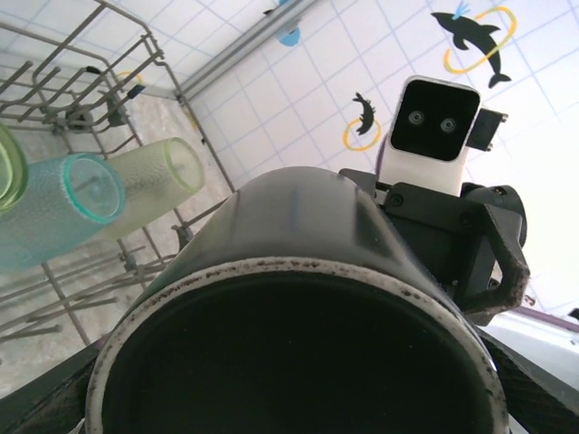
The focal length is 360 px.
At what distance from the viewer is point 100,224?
25.6 centimetres

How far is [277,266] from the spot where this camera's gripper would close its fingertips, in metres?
0.042

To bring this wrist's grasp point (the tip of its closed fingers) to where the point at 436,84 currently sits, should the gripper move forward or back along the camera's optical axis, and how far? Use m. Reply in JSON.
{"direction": "forward", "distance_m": 0.102}

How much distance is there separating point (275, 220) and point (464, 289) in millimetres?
147

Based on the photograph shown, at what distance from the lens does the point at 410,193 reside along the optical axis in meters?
0.205

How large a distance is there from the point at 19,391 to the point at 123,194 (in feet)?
0.803

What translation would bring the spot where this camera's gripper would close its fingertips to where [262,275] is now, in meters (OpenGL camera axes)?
(-0.006, 0.023, 0.033)

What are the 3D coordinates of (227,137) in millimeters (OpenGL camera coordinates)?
(-141, 187, -822)

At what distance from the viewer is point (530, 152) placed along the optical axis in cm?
67.2

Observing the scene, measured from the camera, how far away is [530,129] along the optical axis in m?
0.664

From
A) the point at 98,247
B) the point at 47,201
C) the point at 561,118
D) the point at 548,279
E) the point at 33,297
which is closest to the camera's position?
the point at 47,201

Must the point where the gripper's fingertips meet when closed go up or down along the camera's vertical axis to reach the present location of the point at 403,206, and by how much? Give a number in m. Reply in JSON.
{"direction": "up", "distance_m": 0.040}

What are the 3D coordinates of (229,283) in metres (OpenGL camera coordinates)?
(-0.011, -0.012, -0.063)

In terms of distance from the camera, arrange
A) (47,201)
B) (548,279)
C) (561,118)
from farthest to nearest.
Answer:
1. (548,279)
2. (561,118)
3. (47,201)

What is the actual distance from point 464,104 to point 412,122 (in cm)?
2.9

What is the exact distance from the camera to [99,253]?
1.324 ft

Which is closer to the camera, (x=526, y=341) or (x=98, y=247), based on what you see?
(x=526, y=341)

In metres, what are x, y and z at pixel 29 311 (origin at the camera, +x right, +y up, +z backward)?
(-0.230, -0.082, -0.311)

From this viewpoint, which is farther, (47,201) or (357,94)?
(357,94)

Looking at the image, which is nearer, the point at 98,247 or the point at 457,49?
the point at 98,247

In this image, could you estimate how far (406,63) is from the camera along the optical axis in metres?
0.694

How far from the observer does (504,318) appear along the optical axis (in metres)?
0.329

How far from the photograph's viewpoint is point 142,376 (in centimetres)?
7.8

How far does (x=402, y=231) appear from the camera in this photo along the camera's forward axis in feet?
0.688

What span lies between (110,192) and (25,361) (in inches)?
6.31
